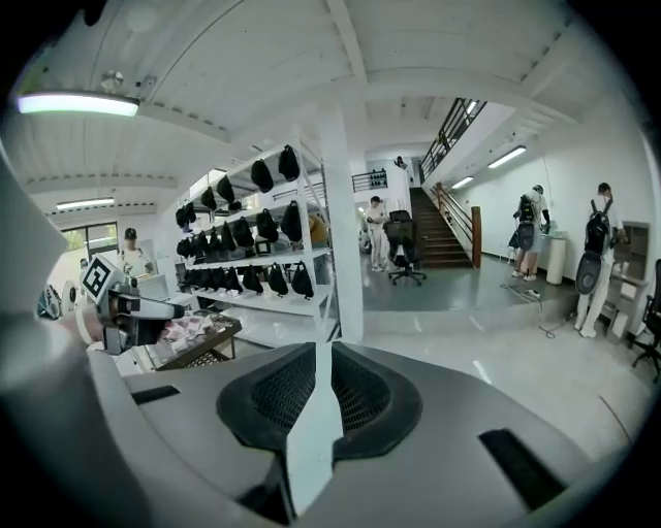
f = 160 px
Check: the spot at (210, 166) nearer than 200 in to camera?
Yes
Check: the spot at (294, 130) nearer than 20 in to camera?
No
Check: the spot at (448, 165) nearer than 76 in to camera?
No
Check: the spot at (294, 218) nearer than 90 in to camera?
Yes
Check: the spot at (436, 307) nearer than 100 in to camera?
Yes
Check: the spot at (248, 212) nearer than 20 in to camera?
No
